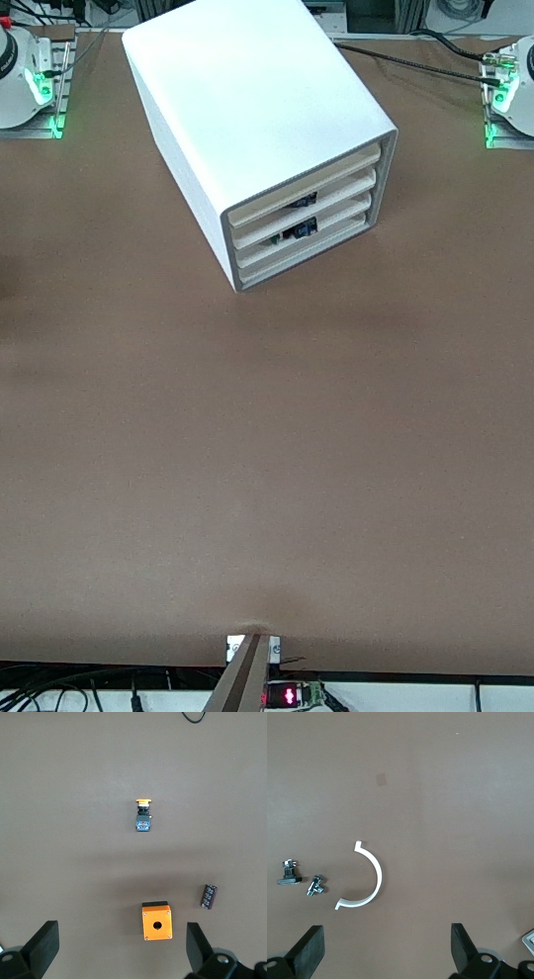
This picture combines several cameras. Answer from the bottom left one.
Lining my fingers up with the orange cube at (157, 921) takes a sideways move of 6.1 cm to the right.
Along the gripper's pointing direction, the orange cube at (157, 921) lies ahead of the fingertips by 37.0 cm.
